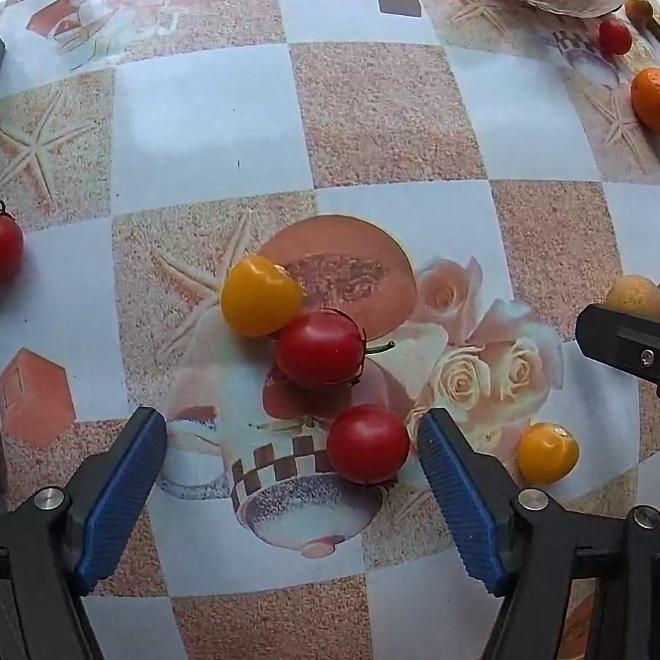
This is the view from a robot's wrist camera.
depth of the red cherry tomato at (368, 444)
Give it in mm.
107 mm.
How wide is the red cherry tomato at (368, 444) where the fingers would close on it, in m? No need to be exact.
0.02 m.
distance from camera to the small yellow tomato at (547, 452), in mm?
112 mm.
